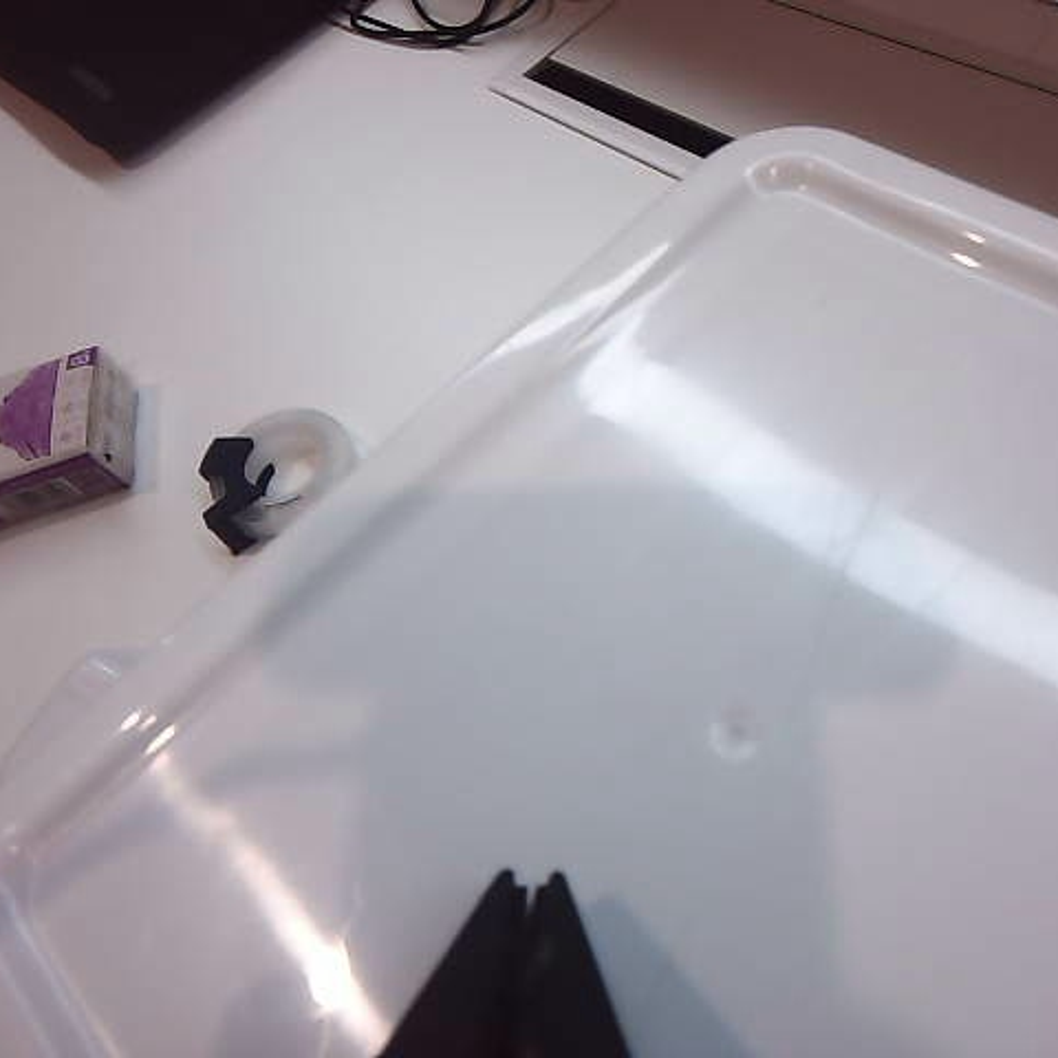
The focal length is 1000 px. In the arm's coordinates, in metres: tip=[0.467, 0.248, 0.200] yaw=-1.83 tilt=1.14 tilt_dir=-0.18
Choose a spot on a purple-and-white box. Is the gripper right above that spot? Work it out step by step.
Purple-and-white box: pixel (9, 450)
Going straight down, the gripper lands: below the image
Error right in the image ≈ -0.246 m
Error up in the image ≈ 0.197 m
Image right, in the arm's axes = (cos(yaw), sin(yaw)) = (cos(-1.83), sin(-1.83)) = (-0.256, -0.967)
Image up, in the arm's axes = (-sin(yaw), cos(yaw)) = (0.967, -0.256)
Move = error right × image right + error up × image up = -0.246 × (-0.256, -0.967) + 0.197 × (0.967, -0.256) = (0.253, 0.187) m
New position = tip + move = (0.467, 0.248) + (0.253, 0.187) = (0.720, 0.435) m
Length of the move = √(0.253² + 0.187²) = 0.315 m
Lined up (within 0.02 m)? 0.315 ≥ 0.02, so no
